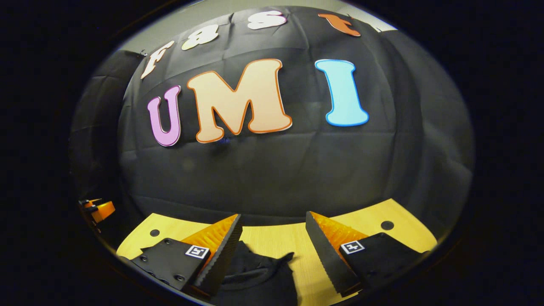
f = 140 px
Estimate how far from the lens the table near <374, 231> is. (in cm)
31.2cm

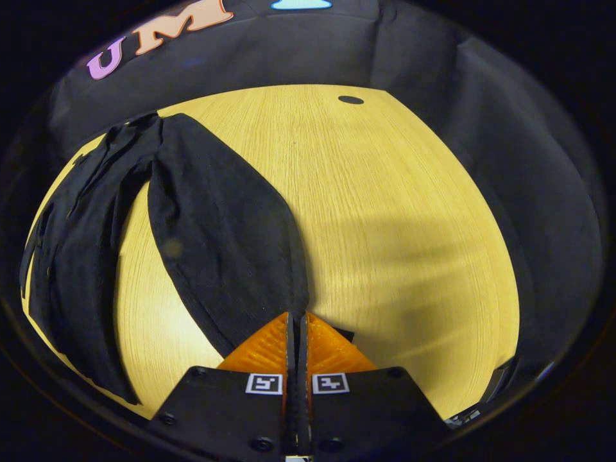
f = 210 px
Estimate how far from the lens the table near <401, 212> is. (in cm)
21.7cm

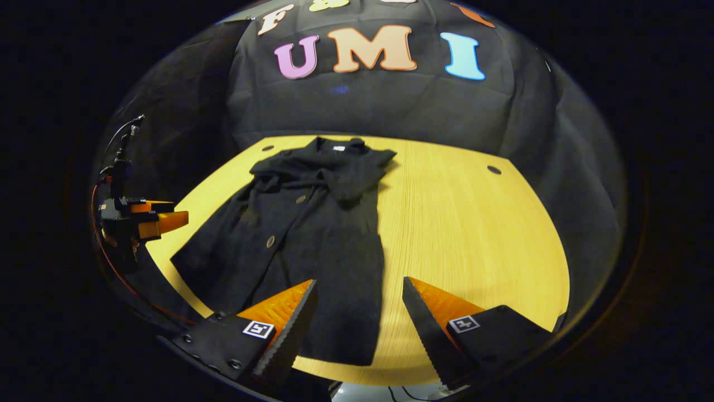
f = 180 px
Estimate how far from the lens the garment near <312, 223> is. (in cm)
28.4cm

